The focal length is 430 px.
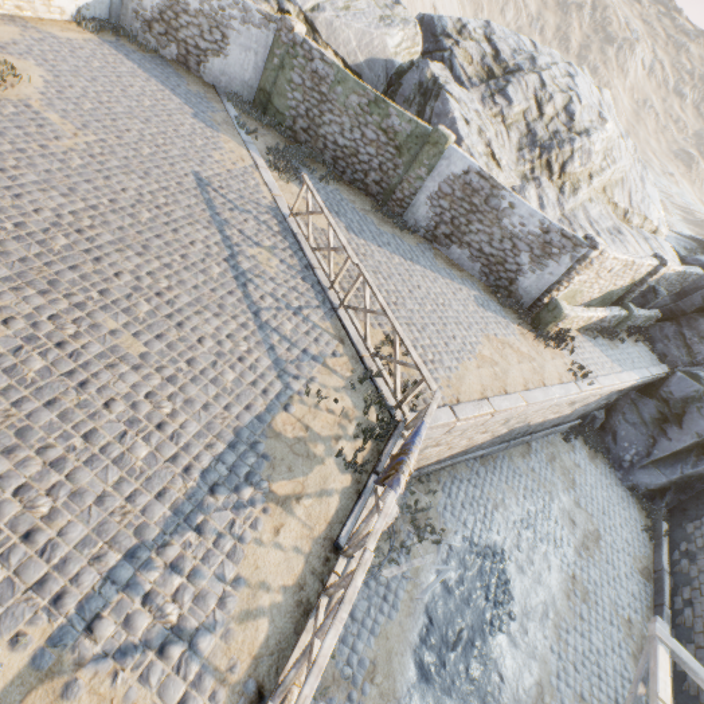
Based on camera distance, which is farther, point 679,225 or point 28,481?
point 679,225

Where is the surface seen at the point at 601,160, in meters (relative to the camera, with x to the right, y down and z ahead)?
(12.56, -9.70, 21.65)

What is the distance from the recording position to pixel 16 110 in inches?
372

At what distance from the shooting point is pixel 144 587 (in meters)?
5.13

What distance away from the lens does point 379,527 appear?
5806mm

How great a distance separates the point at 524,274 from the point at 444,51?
1164cm

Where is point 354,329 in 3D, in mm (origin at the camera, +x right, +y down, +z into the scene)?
(37, -537, 10092)

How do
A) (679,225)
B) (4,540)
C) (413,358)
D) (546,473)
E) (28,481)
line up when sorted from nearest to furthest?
(4,540) < (28,481) < (413,358) < (546,473) < (679,225)

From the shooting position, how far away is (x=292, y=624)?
18.5 feet

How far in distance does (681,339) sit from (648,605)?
37.4ft

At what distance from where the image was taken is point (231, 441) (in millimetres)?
6857

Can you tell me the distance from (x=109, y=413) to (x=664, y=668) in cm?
1105

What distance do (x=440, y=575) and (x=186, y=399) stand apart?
7937 millimetres

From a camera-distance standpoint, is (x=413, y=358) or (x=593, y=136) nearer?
(x=413, y=358)

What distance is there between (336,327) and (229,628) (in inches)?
244

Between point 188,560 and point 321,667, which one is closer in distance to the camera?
point 321,667

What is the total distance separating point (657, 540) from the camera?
1591 centimetres

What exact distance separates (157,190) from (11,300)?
468 cm

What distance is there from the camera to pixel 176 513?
5.80 metres

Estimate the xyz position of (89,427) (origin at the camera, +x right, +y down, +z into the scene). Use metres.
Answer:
(-3.66, 1.05, 5.95)

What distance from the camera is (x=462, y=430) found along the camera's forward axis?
10774mm

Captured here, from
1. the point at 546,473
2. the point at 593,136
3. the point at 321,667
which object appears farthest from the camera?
the point at 593,136

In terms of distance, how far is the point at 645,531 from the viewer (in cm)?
1621
